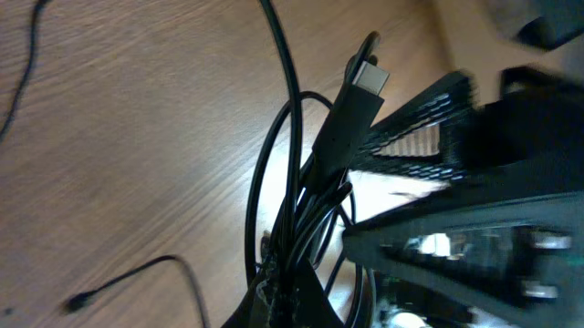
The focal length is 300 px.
Operator: How far does pixel 85,30 sit from pixel 91,239? [centimeters] Round it. Tell me briefly.
Robot: approx 18 cm
Operator: Let me know the depth of pixel 414,137. [centimeters] Round it. Tell me briefly.
Robot: Roughly 17 cm.
Operator: Could you estimate how far pixel 190,270 is from the camera? [centimeters] Round it. Answer in a sentence.
Robot: I'd estimate 31 cm.
Operator: Can you see whether pixel 175,303 or pixel 45,298 is farther from the camera? Tell me briefly.
Robot: Pixel 175,303.
Operator: What's the distance from my viewpoint to pixel 91,239? [centimeters] Round it. Answer in a sentence.
Robot: Pixel 91,239 sits about 25 cm away.
